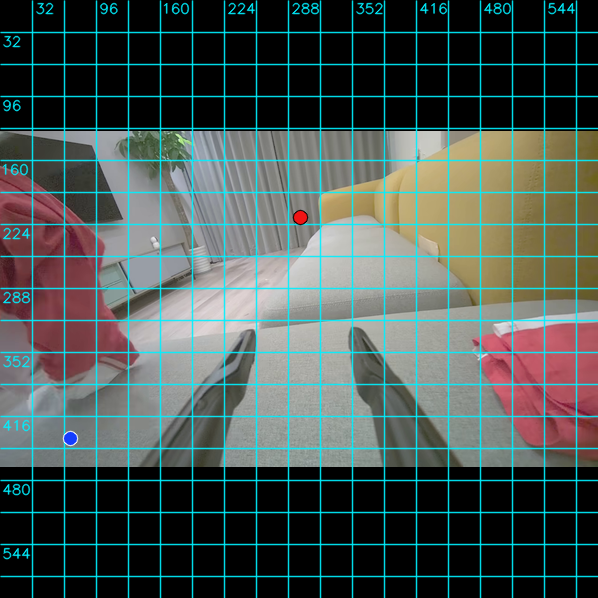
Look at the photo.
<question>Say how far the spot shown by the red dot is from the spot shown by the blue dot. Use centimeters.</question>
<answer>373.1</answer>
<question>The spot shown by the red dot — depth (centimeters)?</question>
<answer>356.9</answer>
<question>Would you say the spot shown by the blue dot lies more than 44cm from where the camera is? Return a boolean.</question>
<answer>False</answer>
